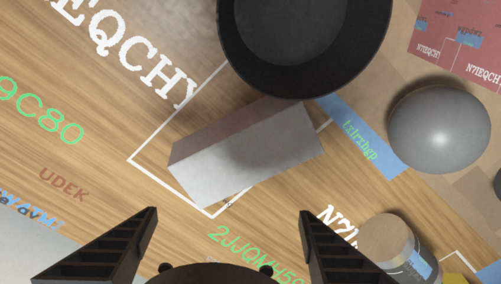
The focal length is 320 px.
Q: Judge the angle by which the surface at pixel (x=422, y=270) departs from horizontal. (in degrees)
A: 24°
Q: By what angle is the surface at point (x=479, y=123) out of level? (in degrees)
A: 36°
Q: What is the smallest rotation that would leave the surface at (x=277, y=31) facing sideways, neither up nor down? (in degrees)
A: 90°
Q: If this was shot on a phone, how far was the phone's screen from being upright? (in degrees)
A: 60°
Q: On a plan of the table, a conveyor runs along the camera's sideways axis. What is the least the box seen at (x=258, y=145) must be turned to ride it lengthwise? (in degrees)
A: 27°
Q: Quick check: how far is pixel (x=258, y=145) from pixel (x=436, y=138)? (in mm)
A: 133 mm
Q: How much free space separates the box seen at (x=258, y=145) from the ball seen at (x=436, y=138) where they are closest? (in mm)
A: 57 mm
